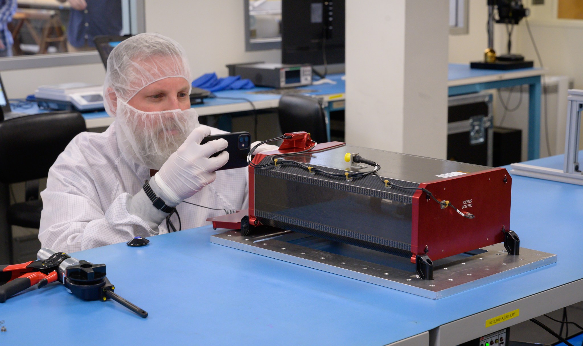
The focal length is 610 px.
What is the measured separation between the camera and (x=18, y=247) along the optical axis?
327 centimetres

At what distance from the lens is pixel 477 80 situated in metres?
3.79

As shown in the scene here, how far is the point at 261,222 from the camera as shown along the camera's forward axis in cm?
131

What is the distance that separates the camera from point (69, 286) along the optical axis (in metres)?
1.05

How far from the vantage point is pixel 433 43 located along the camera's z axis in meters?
2.57

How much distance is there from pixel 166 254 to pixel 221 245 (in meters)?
0.12

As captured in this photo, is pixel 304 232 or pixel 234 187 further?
pixel 234 187

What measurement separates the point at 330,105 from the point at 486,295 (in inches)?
92.9

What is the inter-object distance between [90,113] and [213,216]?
147cm

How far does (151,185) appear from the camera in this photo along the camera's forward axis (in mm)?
1408

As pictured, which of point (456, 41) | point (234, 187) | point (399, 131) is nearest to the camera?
point (234, 187)

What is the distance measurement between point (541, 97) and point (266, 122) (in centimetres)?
199

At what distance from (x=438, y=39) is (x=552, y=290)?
1.75m

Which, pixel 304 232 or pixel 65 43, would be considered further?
pixel 65 43

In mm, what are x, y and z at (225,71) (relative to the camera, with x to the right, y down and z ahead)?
(-441, -676, 4062)

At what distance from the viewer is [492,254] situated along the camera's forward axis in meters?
1.17

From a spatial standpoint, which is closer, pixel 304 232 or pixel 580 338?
pixel 304 232

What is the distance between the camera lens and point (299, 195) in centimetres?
119

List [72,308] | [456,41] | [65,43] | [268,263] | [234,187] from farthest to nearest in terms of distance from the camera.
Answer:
1. [456,41]
2. [65,43]
3. [234,187]
4. [268,263]
5. [72,308]

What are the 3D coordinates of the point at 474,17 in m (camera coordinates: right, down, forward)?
(1.52, -1.29, 5.06)

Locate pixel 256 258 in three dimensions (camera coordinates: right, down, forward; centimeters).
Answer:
(-7, 17, 122)

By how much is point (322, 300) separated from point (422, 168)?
1.04ft

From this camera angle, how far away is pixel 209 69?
396 centimetres
